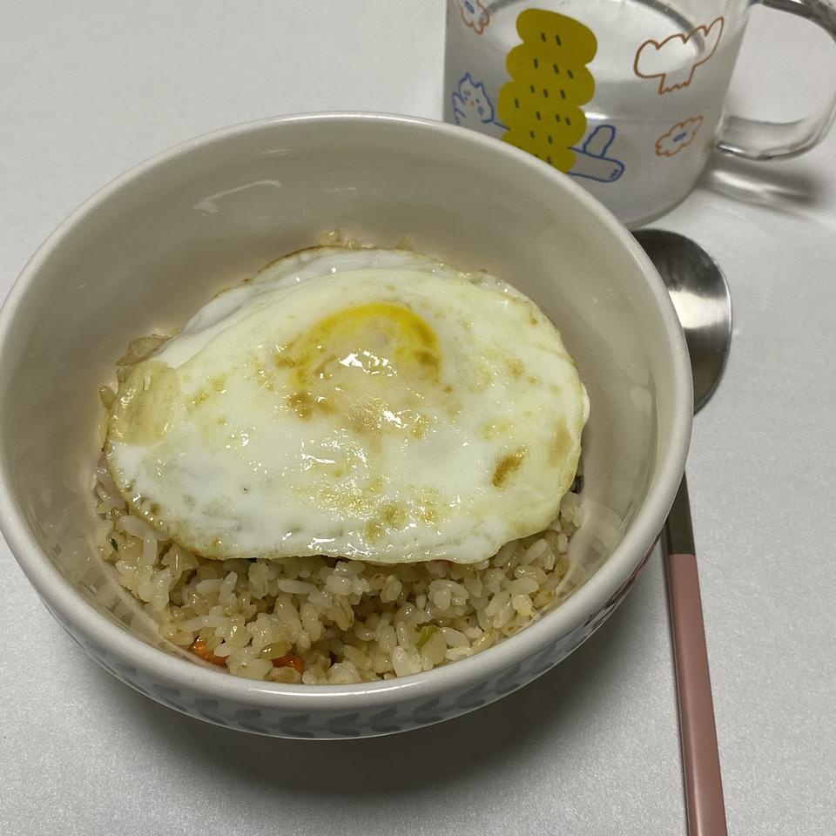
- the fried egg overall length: 10 centimetres.
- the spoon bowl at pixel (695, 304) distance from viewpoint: 34 centimetres.
